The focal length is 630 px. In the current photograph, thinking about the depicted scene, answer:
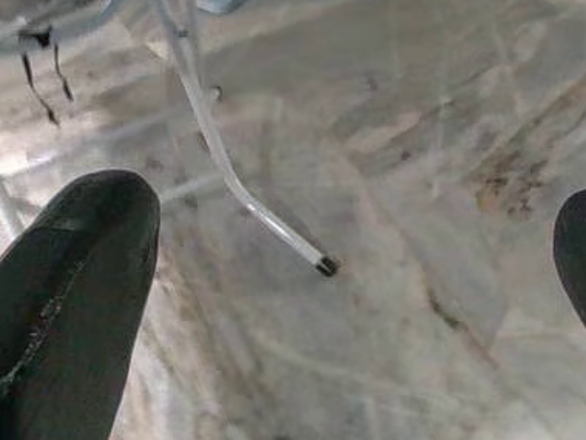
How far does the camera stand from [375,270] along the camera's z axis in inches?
42.85

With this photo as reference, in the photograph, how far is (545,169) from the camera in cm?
119.4

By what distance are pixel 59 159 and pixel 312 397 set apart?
798 millimetres

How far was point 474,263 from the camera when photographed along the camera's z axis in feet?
3.516

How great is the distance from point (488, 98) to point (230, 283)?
70.3 centimetres

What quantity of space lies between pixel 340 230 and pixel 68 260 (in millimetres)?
1089

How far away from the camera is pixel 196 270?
44.82 inches

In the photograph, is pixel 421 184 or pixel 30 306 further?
pixel 421 184

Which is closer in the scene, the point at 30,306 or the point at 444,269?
the point at 30,306

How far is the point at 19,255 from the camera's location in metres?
0.075

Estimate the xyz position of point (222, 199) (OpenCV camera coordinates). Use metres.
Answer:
(-0.137, -0.039, 1.247)

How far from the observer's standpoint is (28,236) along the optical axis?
7.9 cm

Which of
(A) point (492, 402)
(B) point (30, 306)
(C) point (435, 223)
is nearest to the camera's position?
(B) point (30, 306)

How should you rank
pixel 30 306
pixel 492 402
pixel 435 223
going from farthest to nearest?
pixel 435 223 > pixel 492 402 > pixel 30 306

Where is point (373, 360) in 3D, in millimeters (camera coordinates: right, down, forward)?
(126, 217, 982)

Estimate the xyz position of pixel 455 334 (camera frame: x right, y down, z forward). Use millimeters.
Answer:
(258, 180, 993)

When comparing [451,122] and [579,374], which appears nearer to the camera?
[579,374]

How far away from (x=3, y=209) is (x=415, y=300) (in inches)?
26.00

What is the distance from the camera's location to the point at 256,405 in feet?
3.156

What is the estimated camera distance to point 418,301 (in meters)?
1.038

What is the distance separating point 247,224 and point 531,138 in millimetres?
603

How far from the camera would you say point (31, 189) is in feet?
4.410

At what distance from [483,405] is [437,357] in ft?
0.317
